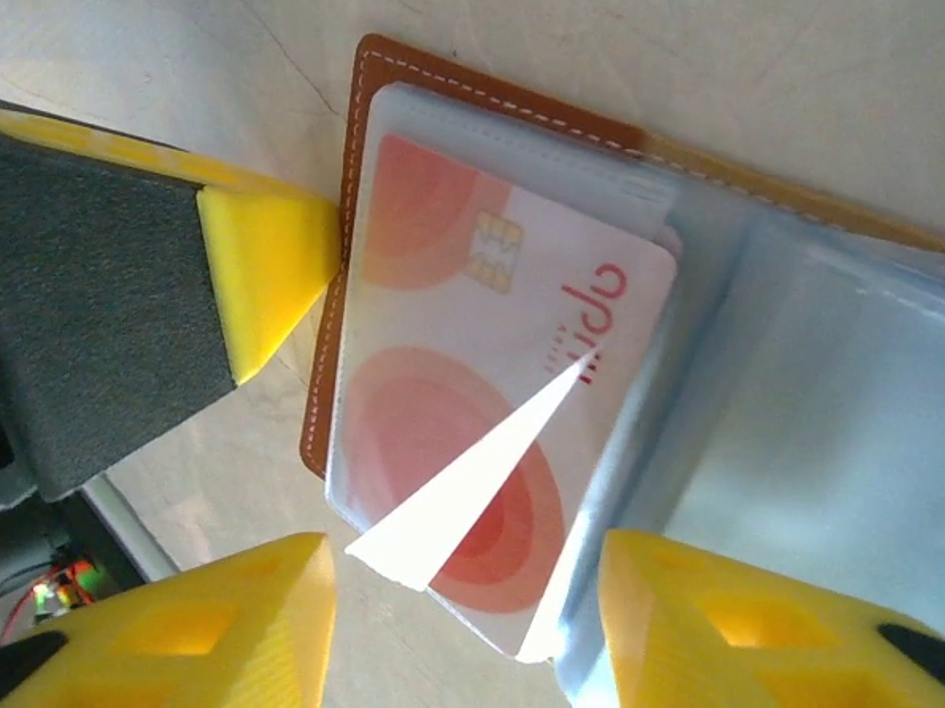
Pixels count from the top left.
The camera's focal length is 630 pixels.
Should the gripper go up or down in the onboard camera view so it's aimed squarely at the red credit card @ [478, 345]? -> Up, in its own frame.
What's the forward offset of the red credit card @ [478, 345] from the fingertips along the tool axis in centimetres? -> Close to 2.5 cm.
